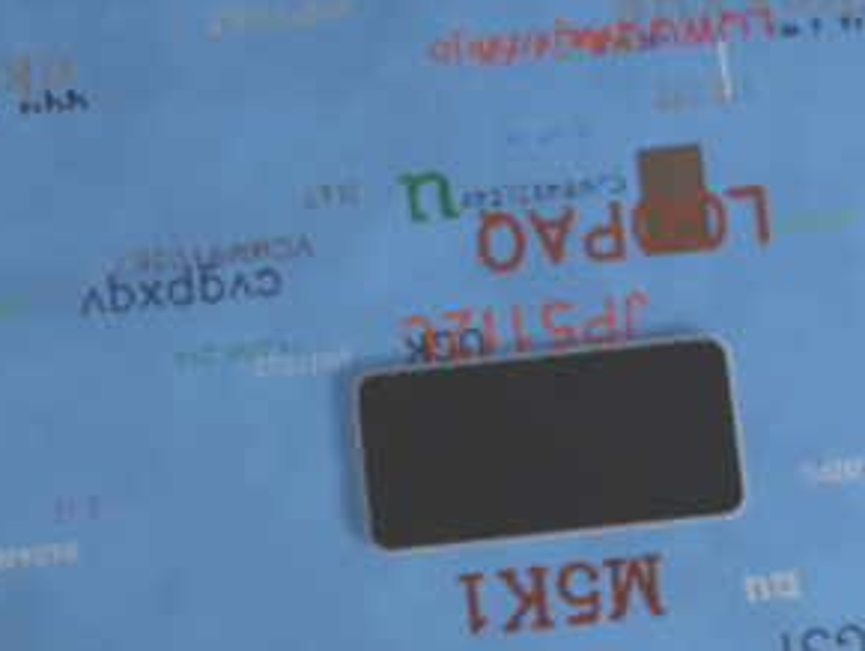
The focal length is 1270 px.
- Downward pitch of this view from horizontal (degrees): 87 degrees
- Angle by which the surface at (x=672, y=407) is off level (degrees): 0 degrees
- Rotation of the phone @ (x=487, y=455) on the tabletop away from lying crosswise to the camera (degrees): 6 degrees
